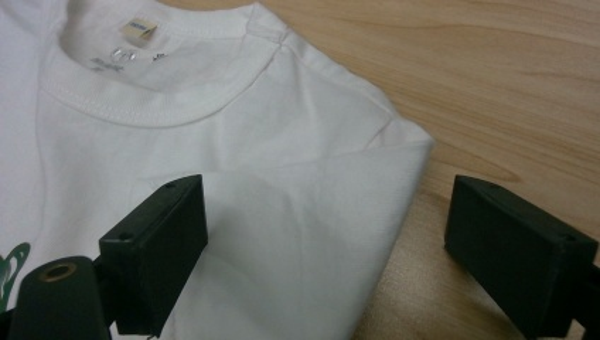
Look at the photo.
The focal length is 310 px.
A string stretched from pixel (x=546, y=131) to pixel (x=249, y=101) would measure 114 millimeters.
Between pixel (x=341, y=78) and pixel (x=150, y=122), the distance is 84 millimeters.
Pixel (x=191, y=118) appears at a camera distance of 131 millimeters.
